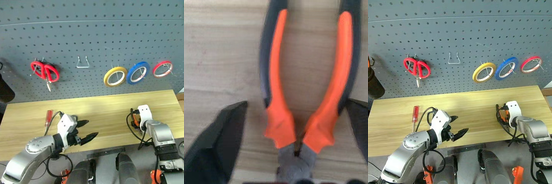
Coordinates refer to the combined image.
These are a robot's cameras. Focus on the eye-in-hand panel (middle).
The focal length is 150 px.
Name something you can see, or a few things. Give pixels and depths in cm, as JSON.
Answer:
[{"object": "orange-and-black pliers", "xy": [335, 86], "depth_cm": 9.2}]

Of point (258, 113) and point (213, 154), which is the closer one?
point (213, 154)

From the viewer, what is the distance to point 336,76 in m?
0.093

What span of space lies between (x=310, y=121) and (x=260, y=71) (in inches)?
1.81

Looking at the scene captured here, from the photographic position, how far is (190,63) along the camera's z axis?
0.378 ft

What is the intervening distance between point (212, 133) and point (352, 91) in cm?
9.3

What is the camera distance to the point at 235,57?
0.367 feet

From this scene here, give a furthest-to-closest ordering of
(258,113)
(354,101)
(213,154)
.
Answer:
(258,113), (354,101), (213,154)

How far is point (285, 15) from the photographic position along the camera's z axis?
3.77 inches

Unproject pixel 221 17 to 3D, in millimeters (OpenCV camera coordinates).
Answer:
(-40, -55, 112)

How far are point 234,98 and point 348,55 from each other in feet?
0.273

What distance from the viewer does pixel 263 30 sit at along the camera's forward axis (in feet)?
0.319

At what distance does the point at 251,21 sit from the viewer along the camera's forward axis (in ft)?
0.360

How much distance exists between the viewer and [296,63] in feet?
0.349

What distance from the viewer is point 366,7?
103mm

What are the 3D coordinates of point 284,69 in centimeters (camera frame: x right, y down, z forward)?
(0.6, -1.6, 10.6)

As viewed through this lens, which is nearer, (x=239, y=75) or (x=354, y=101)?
(x=354, y=101)

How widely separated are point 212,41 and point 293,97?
7.3 cm
